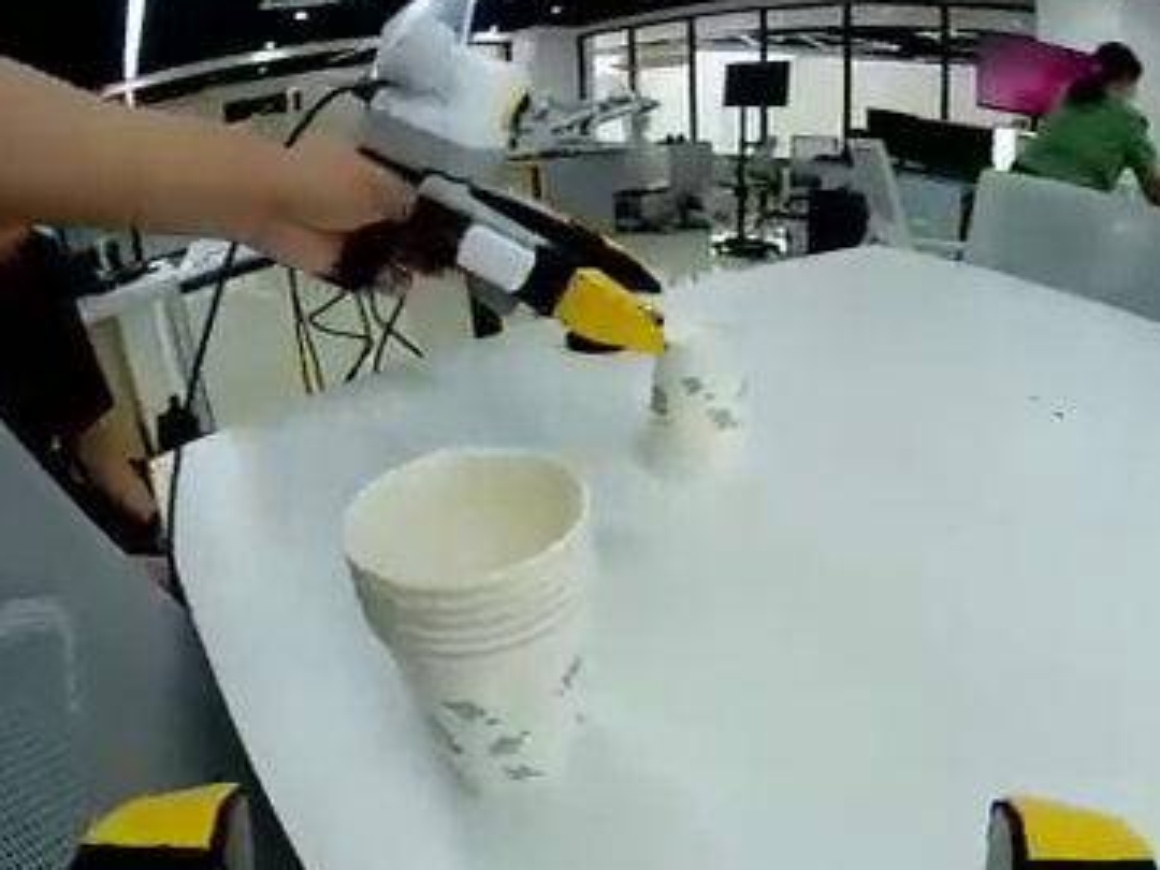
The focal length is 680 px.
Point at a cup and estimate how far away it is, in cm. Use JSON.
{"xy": [465, 542], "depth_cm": 22.4}
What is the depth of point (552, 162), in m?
4.69
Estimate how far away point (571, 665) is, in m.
0.20
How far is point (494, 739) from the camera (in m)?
0.20
